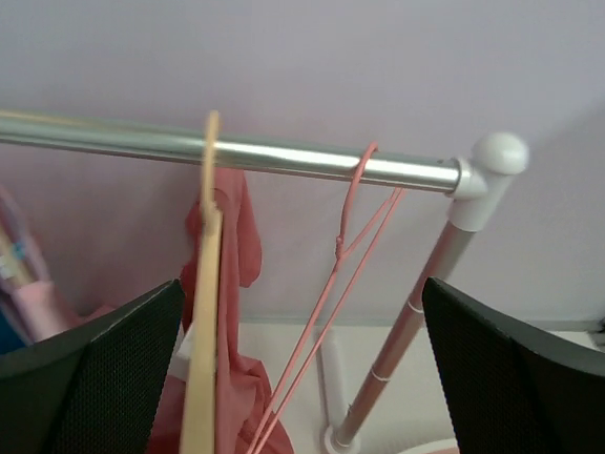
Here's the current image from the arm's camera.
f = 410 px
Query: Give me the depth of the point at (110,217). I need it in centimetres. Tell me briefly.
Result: Roughly 55.3 cm from the viewpoint.
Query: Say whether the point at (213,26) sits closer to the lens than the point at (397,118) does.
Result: yes
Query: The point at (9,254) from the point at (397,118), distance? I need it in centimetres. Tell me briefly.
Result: 40.1 cm
